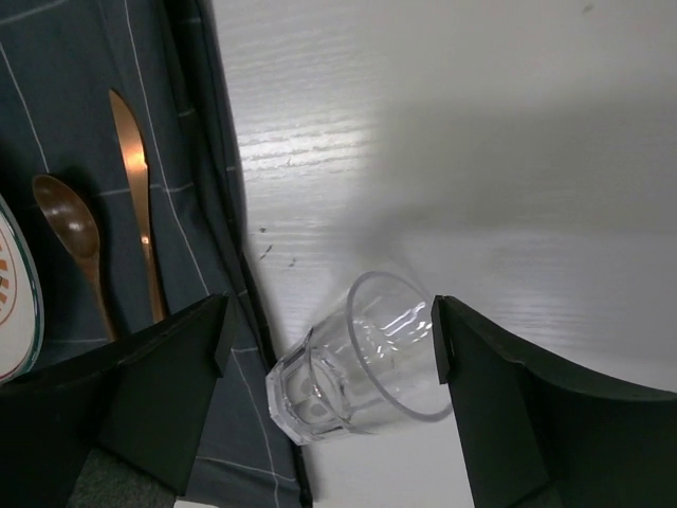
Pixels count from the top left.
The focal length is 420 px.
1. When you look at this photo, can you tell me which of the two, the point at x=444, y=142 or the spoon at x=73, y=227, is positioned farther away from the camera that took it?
the spoon at x=73, y=227
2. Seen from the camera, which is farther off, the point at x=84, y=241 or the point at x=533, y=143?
the point at x=84, y=241
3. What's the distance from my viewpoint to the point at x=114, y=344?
3.8 inches
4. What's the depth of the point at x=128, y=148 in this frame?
8.0 inches
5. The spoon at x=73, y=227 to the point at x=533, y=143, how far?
8.9 inches
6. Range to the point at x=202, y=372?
4.9 inches
